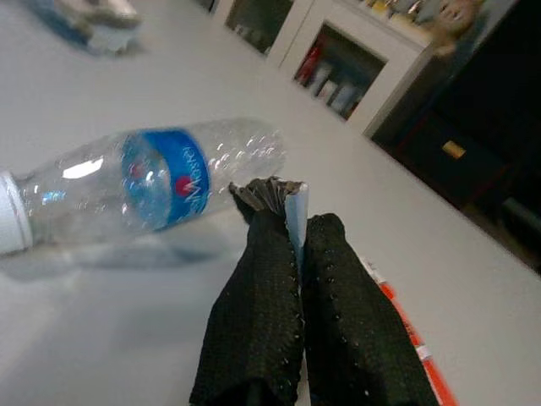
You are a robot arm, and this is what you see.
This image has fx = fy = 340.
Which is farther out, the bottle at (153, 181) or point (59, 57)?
point (59, 57)

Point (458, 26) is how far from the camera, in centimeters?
103.3 cm

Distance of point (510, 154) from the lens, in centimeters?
81.2 cm

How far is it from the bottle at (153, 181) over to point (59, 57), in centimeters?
20.6 cm

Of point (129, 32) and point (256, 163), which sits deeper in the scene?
point (129, 32)

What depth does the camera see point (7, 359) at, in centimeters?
11.3 cm

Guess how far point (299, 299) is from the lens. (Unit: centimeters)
6.4 cm

